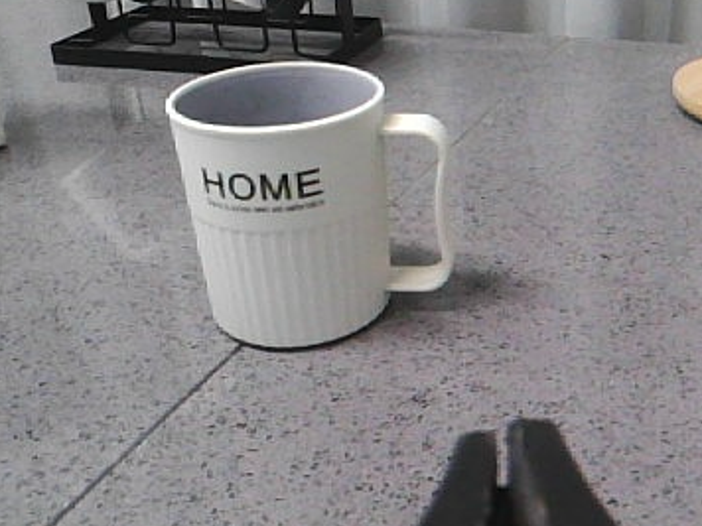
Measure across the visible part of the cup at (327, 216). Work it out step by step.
Real size ≈ 11.5 cm
Edge pixels: (293, 61), (353, 332)
Apparent size = √((353 − 293)² + (332 − 61)²) = 278 px
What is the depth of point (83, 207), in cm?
52.0
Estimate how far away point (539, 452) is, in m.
0.104
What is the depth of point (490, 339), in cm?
39.8
